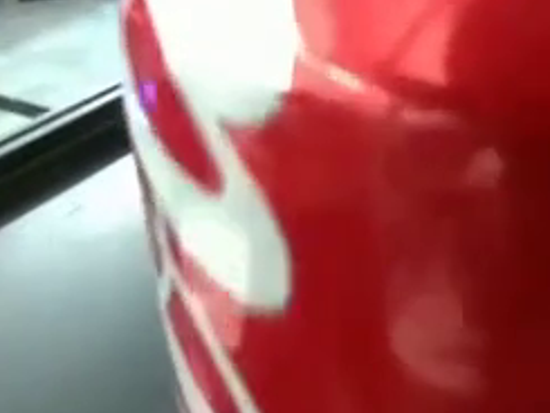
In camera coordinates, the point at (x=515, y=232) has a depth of 1.6in.
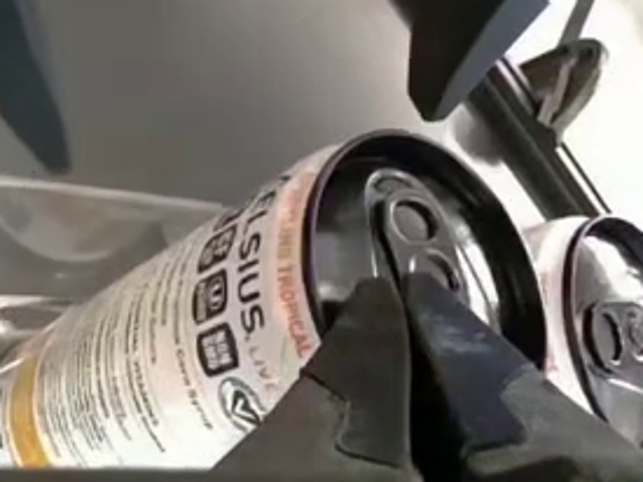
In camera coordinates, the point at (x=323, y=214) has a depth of 4.9in.
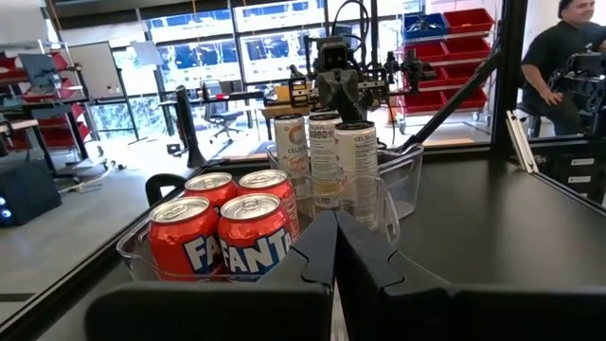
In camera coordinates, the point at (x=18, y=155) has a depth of 106.2in.
